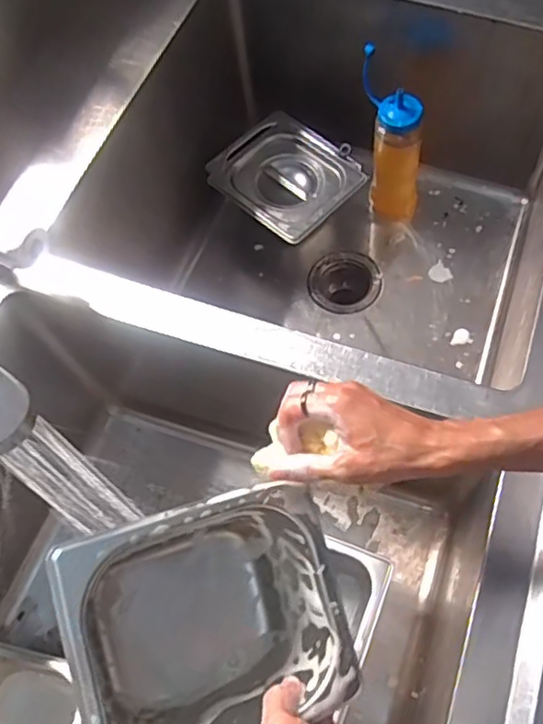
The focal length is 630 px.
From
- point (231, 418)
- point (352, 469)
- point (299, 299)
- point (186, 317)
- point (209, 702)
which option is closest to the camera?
point (352, 469)

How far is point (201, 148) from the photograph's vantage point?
3.375 ft

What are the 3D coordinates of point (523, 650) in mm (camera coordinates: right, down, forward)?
(195, 224, 464)

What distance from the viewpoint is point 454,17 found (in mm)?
774

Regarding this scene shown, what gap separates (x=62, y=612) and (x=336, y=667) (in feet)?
0.601

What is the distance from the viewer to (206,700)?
476 mm

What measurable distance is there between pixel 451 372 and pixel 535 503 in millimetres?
385

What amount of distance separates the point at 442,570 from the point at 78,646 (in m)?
0.509

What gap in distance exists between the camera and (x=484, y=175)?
0.984m

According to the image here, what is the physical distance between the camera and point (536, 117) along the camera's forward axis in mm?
863

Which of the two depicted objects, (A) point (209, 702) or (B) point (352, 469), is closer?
(B) point (352, 469)

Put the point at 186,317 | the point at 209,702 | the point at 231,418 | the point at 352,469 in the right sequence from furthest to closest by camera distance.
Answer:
the point at 231,418
the point at 186,317
the point at 209,702
the point at 352,469

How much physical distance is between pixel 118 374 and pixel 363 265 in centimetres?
40.3

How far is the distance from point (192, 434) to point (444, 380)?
1.373ft

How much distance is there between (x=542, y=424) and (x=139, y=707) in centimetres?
35.1

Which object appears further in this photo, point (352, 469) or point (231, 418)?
point (231, 418)

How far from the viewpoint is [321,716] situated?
0.421 metres

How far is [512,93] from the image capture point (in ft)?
2.764

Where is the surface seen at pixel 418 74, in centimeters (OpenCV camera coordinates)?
(21.2, -40.9, 87.3)

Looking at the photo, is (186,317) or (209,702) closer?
(209,702)

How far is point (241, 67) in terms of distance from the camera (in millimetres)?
983

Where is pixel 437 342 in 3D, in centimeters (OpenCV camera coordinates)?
(24.7, -2.9, 90.0)

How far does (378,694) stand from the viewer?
1038 mm
